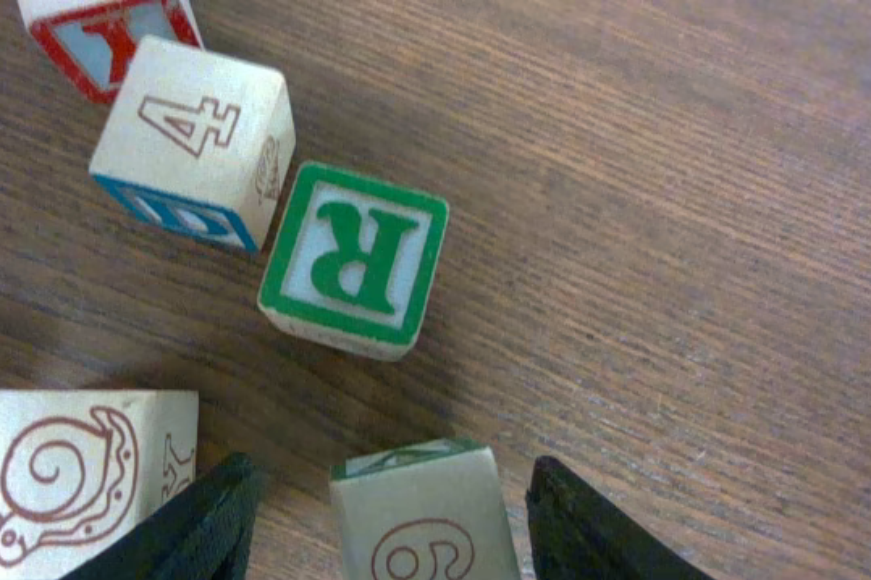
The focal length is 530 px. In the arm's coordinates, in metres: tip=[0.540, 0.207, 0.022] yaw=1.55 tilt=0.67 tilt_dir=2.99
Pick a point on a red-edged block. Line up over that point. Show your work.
Red-edged block: pixel (88, 31)
Going straight down, the gripper lands at: (388, 481)
Error right in the image ≈ -0.065 m
Error up in the image ≈ 0.090 m
Image right, in the arm's axes = (cos(yaw), sin(yaw)) = (cos(1.55), sin(1.55)) = (0.021, 1.000)
Image up, in the arm's axes = (-sin(yaw), cos(yaw)) = (-1.000, 0.021)
Move = error right × image right + error up × image up = -0.065 × (0.021, 1.000) + 0.090 × (-1.000, 0.021) = (-0.091, -0.063) m
New position = tip + move = (0.540, 0.207) + (-0.091, -0.063) = (0.449, 0.144) m
Distance to move = √((-0.091)² + (-0.063)²) = 0.111 m
Lined up before the move (within 0.02 m)? 0.111 ≥ 0.02, so no
